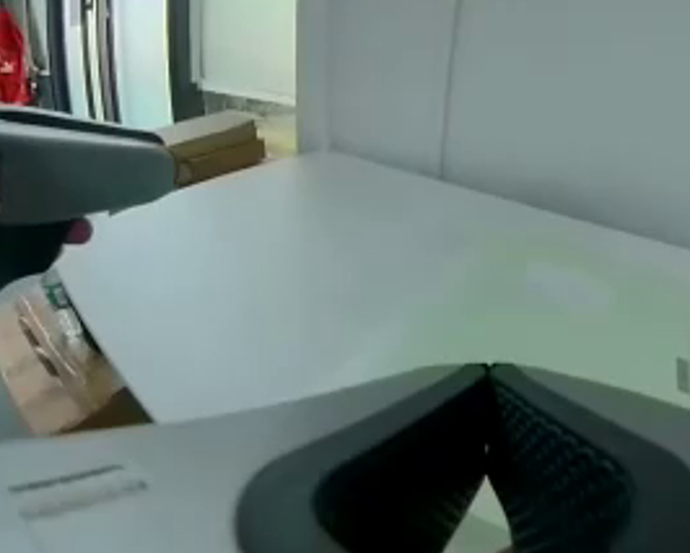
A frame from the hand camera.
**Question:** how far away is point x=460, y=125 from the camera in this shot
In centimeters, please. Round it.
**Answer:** 71 cm.

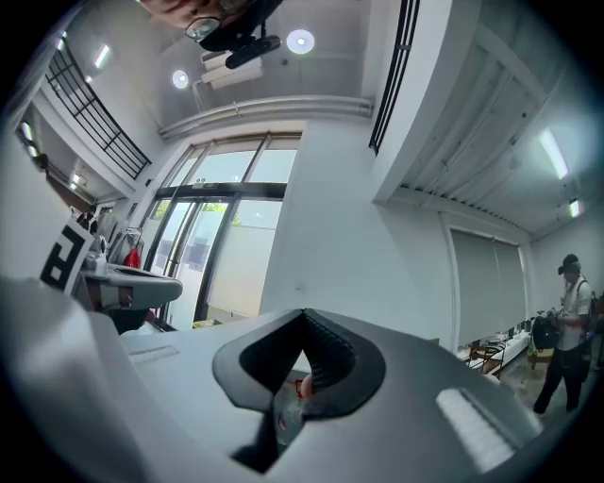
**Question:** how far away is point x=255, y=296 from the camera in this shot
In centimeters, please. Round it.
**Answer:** 172 cm.

